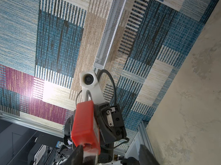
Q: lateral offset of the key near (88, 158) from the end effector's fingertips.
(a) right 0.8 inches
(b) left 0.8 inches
b
